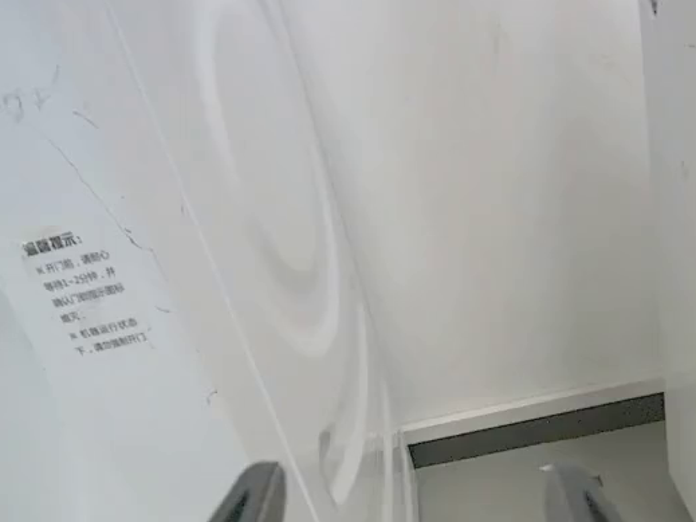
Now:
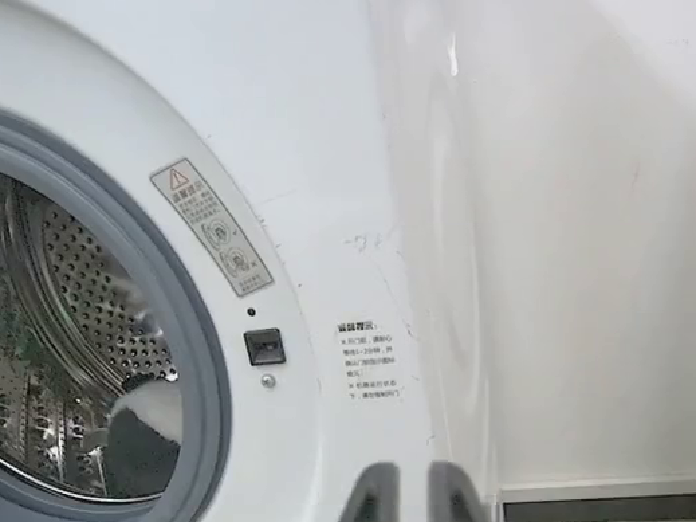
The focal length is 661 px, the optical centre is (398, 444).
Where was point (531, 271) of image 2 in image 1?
[392, 173]
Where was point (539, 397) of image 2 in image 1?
[427, 321]
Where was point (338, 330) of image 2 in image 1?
[27, 254]
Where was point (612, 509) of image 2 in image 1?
[526, 433]
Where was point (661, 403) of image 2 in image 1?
[562, 308]
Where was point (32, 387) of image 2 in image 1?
out of view
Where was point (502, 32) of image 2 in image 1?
out of view
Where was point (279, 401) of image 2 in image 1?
out of view
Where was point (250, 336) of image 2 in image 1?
out of view
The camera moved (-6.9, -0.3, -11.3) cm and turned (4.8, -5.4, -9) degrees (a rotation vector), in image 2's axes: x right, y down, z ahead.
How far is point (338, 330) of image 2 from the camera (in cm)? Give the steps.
Same point in image 1: (27, 254)
Lens distortion: small
With the camera's turn undone = (27, 254) rotated by (-4.8, 5.4, 9) degrees = (139, 272)
Disparity in x = 139 − 338 = -199 px
Pixels from centre = 139 − 398 = -259 px
Depth = (focal length × move right − pixels from centre × move ahead) / disparity = (661 × (-6.9) − (-259) × (-11.3)) / (-199) = (-4560.9 − 2926.7) / (-199) = -7487.6 / (-199) = 37.6 cm
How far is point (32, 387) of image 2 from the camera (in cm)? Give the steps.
Same point in image 1: out of view, so can't triangulate
Depth by eye ≈ 67.9 cm
